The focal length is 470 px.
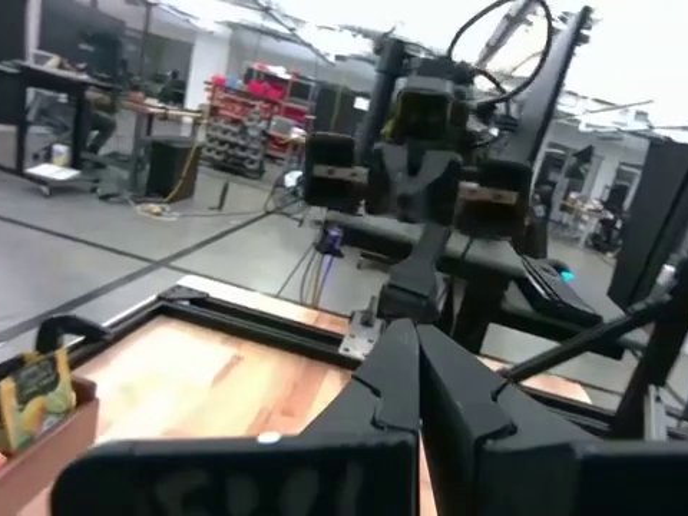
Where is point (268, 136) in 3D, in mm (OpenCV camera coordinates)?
(-740, -1210, 4721)

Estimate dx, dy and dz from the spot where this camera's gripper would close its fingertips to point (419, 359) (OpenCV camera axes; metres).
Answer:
(-0.004, -0.001, -0.023)

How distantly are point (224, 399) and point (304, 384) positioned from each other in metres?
0.111

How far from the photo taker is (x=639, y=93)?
12.482ft

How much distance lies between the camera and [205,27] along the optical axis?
4474 mm

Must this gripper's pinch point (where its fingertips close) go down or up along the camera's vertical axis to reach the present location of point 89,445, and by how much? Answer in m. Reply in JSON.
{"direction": "down", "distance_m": 0.155}

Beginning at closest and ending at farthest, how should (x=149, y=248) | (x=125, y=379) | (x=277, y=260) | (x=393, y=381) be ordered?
(x=393, y=381) → (x=125, y=379) → (x=149, y=248) → (x=277, y=260)

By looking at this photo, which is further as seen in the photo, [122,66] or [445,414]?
[122,66]

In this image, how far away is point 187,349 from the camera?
644 millimetres

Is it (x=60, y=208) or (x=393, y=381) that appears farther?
(x=60, y=208)

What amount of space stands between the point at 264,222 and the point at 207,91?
4.739 feet

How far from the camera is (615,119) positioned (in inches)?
155.11

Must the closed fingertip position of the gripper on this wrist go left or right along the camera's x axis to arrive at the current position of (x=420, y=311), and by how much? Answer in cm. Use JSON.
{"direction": "right", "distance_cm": 9.0}

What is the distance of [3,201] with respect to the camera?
3365 millimetres

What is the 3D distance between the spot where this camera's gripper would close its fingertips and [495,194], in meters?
0.291

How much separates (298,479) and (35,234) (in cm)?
347.3

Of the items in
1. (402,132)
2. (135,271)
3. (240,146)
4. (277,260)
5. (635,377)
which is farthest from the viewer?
(240,146)

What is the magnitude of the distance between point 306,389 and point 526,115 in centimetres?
75.7

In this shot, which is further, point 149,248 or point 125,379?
point 149,248

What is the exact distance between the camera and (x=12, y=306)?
7.106 ft

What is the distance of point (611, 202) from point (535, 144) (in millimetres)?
4099

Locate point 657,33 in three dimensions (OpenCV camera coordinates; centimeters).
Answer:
(254.8, -182.7, 357.4)

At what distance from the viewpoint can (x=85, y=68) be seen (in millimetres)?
3849

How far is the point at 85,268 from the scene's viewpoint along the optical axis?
8.813ft

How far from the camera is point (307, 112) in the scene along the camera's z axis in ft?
15.139

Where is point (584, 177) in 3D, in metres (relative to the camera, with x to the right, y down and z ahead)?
(2.320, -0.782, 4.310)

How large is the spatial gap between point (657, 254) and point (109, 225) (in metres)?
4.123
